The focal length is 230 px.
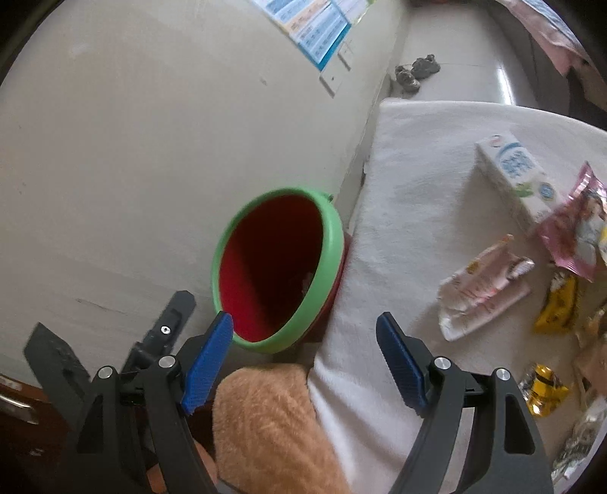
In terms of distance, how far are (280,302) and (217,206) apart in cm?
24.5

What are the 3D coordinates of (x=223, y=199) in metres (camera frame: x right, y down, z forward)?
(-0.177, -0.123, 0.477)

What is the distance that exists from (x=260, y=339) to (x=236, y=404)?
172 millimetres

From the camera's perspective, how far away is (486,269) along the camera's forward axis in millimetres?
158

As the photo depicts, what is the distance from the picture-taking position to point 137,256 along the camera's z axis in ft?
1.20

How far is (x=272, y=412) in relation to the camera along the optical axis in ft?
0.69

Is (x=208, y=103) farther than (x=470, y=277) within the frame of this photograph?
Yes

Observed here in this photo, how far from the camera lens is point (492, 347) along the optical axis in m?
0.15

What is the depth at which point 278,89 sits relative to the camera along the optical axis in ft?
1.58

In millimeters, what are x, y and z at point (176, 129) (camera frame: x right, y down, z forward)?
(-245, -244, 352)

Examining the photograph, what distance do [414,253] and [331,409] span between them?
0.20 meters

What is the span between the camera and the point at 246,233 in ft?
1.36

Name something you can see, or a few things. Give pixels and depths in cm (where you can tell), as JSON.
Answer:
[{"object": "pale crumpled wrapper", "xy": [482, 293], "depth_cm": 15.8}, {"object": "tan fuzzy cloth", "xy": [266, 429], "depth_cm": 19.5}, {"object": "pink snack packet", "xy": [573, 236]}, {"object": "white-covered counter", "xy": [410, 198], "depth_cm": 24.8}, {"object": "white milk carton", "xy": [512, 171]}]

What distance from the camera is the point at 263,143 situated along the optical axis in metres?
0.51

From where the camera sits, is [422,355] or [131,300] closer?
[422,355]

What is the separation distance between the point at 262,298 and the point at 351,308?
24.2 centimetres

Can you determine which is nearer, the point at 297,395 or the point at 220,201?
the point at 297,395

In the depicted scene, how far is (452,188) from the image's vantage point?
21.8 centimetres
